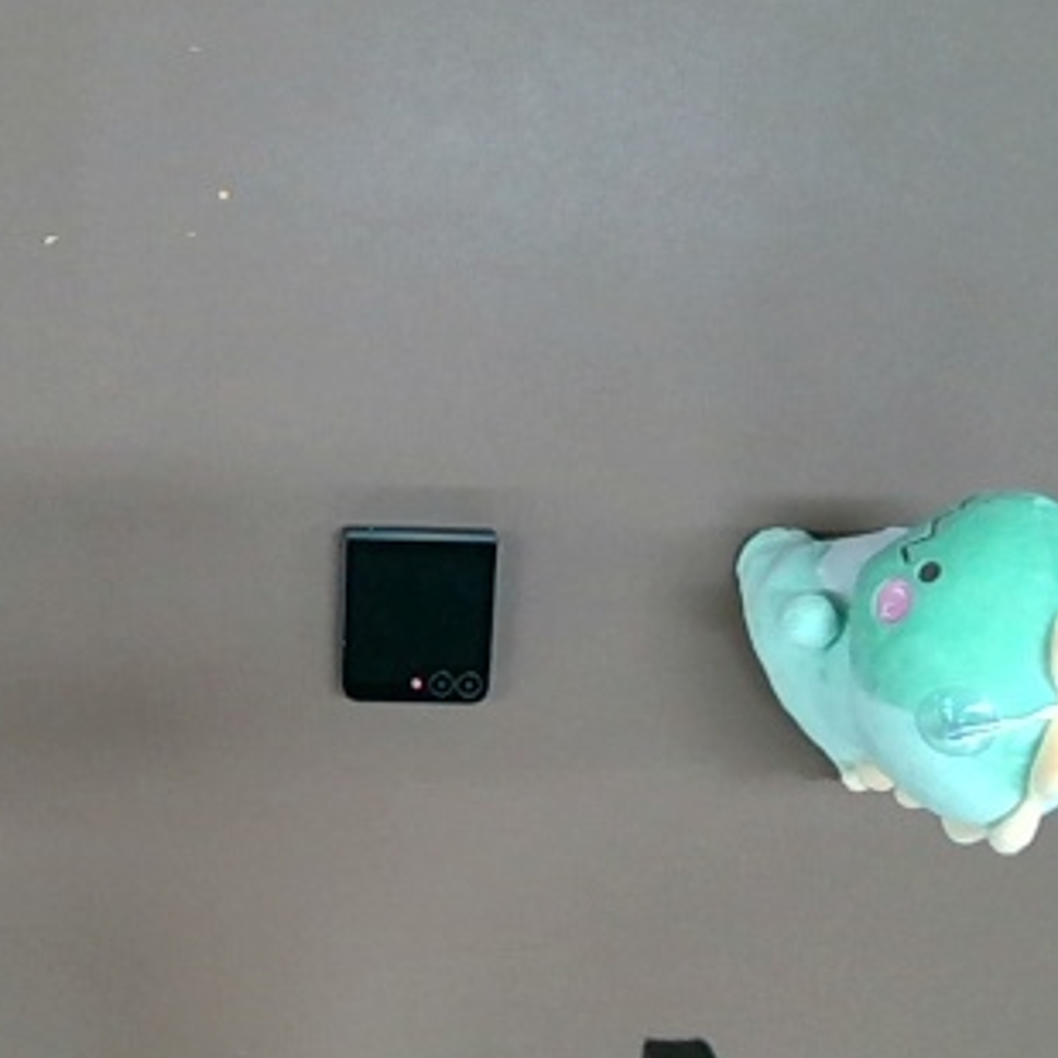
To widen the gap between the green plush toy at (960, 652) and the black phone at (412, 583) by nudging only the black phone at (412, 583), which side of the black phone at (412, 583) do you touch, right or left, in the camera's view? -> right
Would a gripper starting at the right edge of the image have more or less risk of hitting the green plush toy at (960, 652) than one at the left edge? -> more
